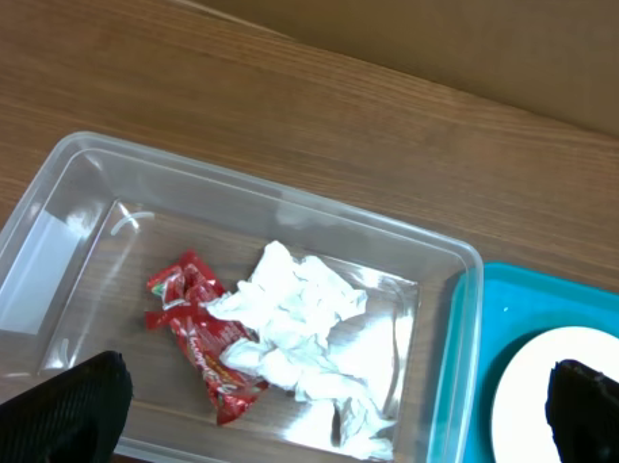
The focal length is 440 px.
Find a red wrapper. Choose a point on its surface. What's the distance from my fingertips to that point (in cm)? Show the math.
Where the fingertips would meet: pixel (335, 376), depth ≈ 9.5 cm
Red wrapper: pixel (198, 335), depth ≈ 33.4 cm
Forward = object depth − fingertip depth = 33.4 − 9.5 = 23.9 cm
Right of the fingertips ≈ -10.7 cm
Down from the fingertips ≈ 5.3 cm
Straight-line distance = √(forward² + right² + down²) = √(23.9² + (-10.7)² + 5.3²) = 26.7 cm
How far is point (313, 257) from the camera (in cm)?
38.5
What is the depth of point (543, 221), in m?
0.47
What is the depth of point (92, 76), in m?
0.43
